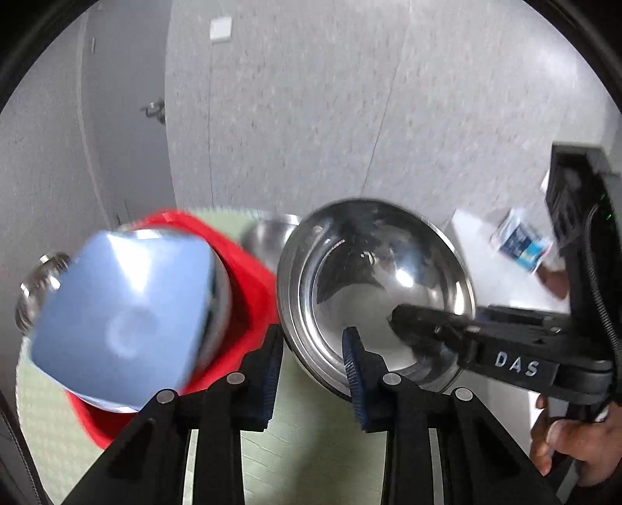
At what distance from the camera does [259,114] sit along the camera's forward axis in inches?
26.76

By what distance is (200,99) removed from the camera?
666 millimetres

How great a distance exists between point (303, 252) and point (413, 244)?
9.4 centimetres

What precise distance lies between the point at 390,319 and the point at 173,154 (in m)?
1.06

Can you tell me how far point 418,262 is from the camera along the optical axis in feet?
0.61

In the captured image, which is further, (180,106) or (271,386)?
(180,106)

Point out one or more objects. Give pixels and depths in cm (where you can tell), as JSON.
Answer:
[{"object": "white counter", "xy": [490, 264], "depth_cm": 59.0}, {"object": "blue-labelled packet", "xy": [521, 241]}, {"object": "red bin", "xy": [249, 272]}, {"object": "blue square plate", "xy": [124, 326]}, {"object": "large steel bowl", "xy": [373, 288], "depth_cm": 18.5}, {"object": "small steel bowl", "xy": [268, 233]}]

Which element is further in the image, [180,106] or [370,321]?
[180,106]

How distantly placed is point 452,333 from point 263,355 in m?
0.11

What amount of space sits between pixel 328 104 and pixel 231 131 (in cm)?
35.6

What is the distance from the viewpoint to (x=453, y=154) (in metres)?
0.60

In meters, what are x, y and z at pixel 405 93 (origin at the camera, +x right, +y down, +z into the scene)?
(0.277, -0.478, 0.529)

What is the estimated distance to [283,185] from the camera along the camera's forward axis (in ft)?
2.77

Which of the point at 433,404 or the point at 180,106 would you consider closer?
the point at 433,404

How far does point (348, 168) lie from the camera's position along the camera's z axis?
29.13 inches

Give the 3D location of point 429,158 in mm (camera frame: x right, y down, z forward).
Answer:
(378, -321, 639)

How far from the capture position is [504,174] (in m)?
0.57

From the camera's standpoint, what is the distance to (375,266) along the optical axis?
0.617 feet
